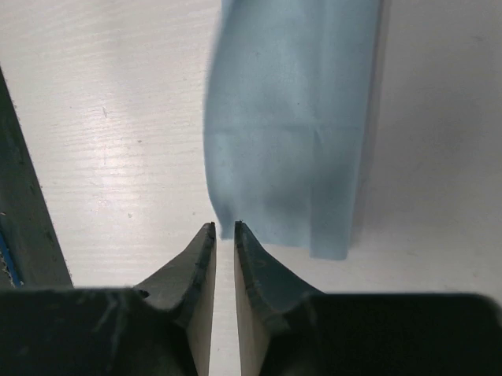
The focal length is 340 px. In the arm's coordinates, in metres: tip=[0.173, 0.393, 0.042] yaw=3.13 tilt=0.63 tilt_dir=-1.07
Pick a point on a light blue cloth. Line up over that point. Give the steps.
Light blue cloth: at (290, 73)
Spot straight below the gripper: (242, 209)
Offset right in the picture ≈ 0.021 m
Offset up in the picture ≈ 0.065 m
Picture right, in the arm's axes = (cos(yaw), sin(yaw)) = (cos(3.13), sin(3.13)) = (-1.000, 0.012)
Picture up, in the arm's axes = (-sin(yaw), cos(yaw)) = (-0.012, -1.000)
Move = offset right × picture right + offset up × picture up = 0.021 × (-1.000, 0.012) + 0.065 × (-0.012, -1.000) = (-0.022, -0.065) m
Target = tip + move = (0.173, 0.393) + (-0.022, -0.065) = (0.151, 0.328) m
Length of the move = √((-0.022)² + (-0.065)²) = 0.069 m
Lined up before the move (within 0.02 m)? 0.069 ≥ 0.02, so no
